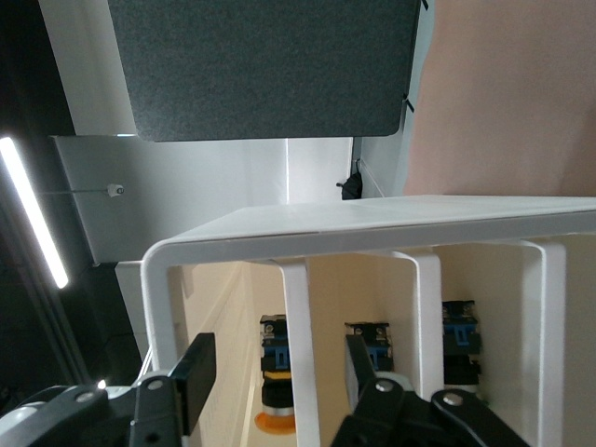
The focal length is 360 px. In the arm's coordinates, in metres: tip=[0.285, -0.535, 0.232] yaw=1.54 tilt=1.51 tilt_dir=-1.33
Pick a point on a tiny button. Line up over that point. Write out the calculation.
Tiny button: at (277, 381)
Where the gripper would land: right of the picture
Error right in the picture ≈ -0.062 m
Error up in the picture ≈ -0.070 m
Picture right, in the arm's axes = (cos(yaw), sin(yaw)) = (cos(1.54), sin(1.54)) = (0.031, 1.000)
Picture up, in the arm's axes = (-sin(yaw), cos(yaw)) = (-1.000, 0.031)
Move = error right · picture right + error up · picture up = -0.062 · (0.031, 1.000) + (-0.070) · (-1.000, 0.031) = (0.068, -0.064) m
Target = tip + move = (0.285, -0.535) + (0.068, -0.064) = (0.353, -0.599) m
Distance to move = √(0.068² + (-0.064)²) = 0.093 m
Lined up already (within 0.02 m)? 0.093 ≥ 0.02, so no
